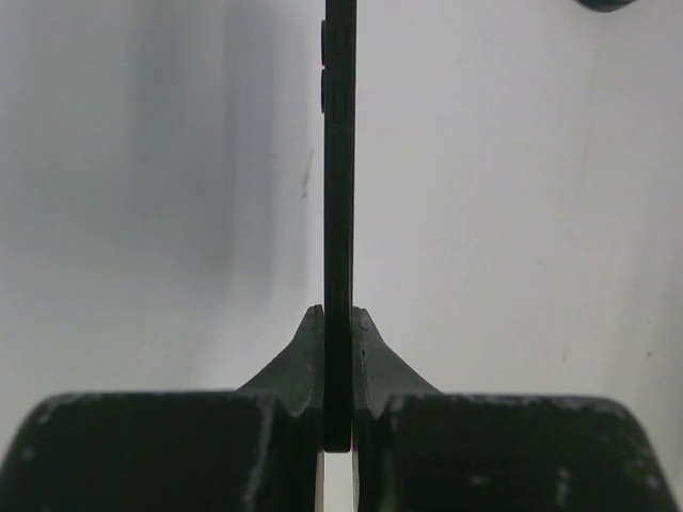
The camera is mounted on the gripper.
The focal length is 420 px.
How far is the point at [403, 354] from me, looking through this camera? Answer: 25.8 centimeters.
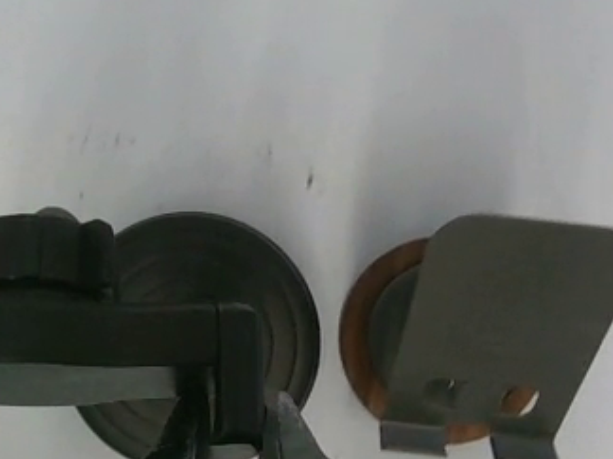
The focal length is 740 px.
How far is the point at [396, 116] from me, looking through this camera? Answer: 35.9 centimeters.
